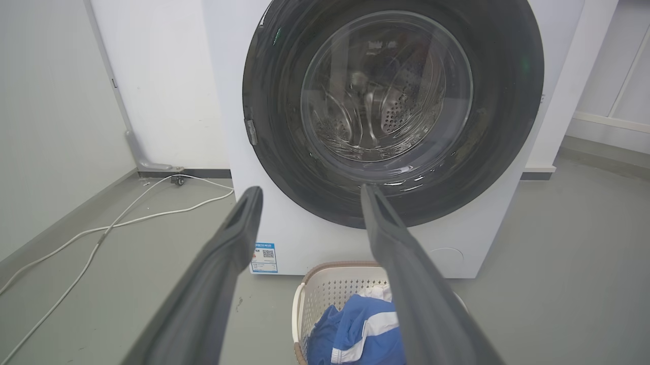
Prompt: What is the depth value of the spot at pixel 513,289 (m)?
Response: Approx. 0.662 m

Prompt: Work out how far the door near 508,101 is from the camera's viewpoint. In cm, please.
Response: Approx. 40.1 cm

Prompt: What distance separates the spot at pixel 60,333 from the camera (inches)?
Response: Approx. 22.0 in

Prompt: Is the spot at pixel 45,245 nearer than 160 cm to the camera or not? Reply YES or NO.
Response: YES

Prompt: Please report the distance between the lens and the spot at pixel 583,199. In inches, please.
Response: Approx. 39.7 in

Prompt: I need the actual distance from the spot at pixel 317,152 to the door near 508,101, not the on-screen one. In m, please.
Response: Approx. 0.346 m

